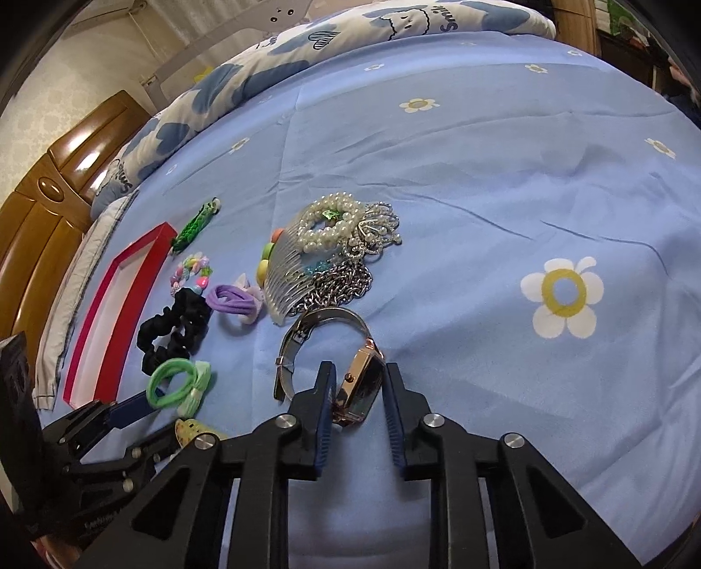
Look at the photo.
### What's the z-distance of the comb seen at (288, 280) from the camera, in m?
Roughly 0.167 m

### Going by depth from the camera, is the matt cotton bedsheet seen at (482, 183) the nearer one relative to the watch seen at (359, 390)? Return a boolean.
False

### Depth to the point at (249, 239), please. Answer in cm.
Roughly 23.2 cm

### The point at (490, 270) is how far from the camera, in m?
Roughly 0.132 m

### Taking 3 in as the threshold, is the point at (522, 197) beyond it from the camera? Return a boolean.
True

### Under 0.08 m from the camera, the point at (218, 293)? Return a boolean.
False

